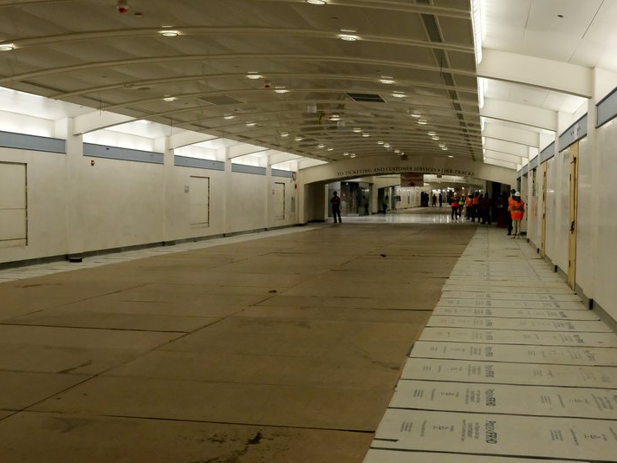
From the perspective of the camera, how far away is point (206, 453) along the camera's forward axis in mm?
4167

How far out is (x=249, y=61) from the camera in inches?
490

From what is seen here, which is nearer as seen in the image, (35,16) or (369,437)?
(369,437)

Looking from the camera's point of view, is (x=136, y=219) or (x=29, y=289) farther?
(x=136, y=219)

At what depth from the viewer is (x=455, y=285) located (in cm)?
1232

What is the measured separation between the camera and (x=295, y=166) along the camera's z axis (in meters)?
38.1

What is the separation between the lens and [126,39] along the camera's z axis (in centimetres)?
1071

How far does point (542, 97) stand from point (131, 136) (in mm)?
12649

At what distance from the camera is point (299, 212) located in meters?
38.9

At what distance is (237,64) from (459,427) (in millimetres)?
9535

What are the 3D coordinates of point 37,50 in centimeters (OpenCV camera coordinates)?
(-454, -302, 1129)

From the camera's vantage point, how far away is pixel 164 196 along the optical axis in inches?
897

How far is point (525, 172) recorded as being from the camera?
88.5 feet

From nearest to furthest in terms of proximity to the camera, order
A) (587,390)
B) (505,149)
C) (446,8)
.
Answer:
1. (587,390)
2. (446,8)
3. (505,149)

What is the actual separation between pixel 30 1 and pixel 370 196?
55.1 m

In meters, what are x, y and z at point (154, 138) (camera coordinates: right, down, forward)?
(-5.14, -3.11, 22.47)

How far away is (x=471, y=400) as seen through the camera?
5283mm

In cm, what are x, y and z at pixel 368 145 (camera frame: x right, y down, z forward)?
(274, -392, 3065)

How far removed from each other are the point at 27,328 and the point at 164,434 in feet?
14.8

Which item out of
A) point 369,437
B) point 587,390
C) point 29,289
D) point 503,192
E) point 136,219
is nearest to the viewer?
point 369,437

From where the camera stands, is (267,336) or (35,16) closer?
(267,336)

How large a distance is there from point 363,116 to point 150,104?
22.1 feet

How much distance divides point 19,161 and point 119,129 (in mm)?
4782
